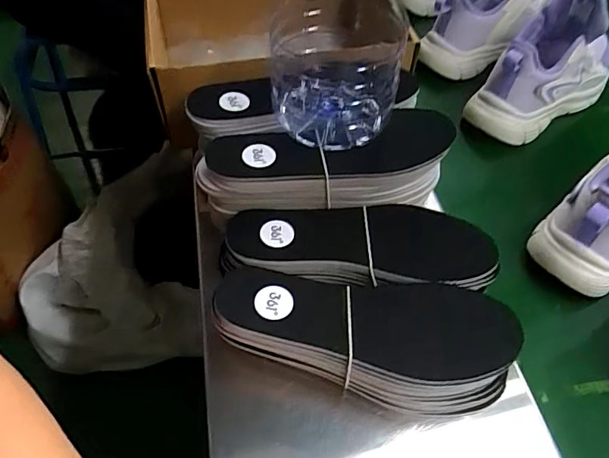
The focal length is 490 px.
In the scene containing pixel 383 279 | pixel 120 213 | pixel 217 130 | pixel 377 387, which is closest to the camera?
pixel 377 387

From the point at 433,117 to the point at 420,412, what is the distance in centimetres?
24.6

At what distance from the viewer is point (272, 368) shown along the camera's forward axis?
1.235 ft

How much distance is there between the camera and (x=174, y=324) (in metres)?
0.987

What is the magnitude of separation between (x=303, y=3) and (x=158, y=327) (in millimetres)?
753

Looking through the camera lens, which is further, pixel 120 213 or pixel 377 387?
pixel 120 213

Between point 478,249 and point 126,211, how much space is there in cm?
95.4

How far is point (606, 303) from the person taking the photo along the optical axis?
442 millimetres

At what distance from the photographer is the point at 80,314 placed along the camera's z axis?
1.075 m

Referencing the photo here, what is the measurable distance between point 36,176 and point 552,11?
1012 mm

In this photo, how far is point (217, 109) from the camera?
16.90 inches

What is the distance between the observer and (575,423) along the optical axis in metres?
0.380

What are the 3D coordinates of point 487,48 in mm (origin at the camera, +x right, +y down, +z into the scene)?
(243, -240, 649)

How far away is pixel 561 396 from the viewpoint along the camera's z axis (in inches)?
15.38

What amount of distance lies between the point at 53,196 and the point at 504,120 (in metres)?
0.993

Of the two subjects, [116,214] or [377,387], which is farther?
[116,214]

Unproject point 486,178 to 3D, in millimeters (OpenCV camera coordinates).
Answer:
(216, -60, 580)

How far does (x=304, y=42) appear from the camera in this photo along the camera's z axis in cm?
42.4

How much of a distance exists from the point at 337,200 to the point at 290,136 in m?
0.067

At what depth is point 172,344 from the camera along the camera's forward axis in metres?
0.972

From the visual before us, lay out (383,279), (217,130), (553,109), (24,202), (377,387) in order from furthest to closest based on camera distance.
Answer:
(24,202), (553,109), (217,130), (383,279), (377,387)

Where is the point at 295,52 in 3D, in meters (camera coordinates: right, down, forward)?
(-0.008, -0.154, 0.428)
